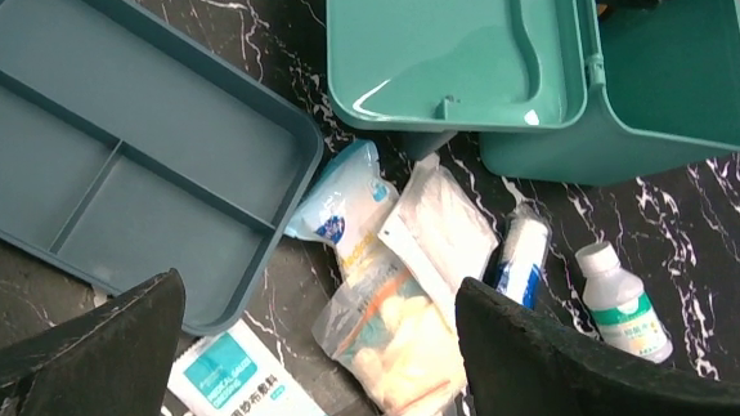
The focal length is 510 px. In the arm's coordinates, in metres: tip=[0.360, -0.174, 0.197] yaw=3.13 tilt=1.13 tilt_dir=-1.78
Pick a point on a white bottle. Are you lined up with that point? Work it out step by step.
White bottle: at (628, 322)
Going straight down, the gripper lands at: (205, 315)
Gap right in the picture ~ 0.322 m
Gap up in the picture ~ 0.001 m
Picture right, in the arm's axes = (cos(yaw), sin(yaw)) = (cos(3.13), sin(3.13)) = (-1.000, 0.012)
Picture up, in the arm's axes = (-sin(yaw), cos(yaw)) = (-0.012, -1.000)
Move = gap right * picture right + gap up * picture up = 0.322 * (-1.000, 0.012) + 0.001 * (-0.012, -1.000) = (-0.322, 0.003) m
Goal = tip + move = (0.360, -0.174) + (-0.322, 0.003) = (0.038, -0.171) m
Length of the move = sqrt((-0.322)**2 + 0.003**2) = 0.322 m
Lined up (within 0.02 m)? 0.322 >= 0.02, so no
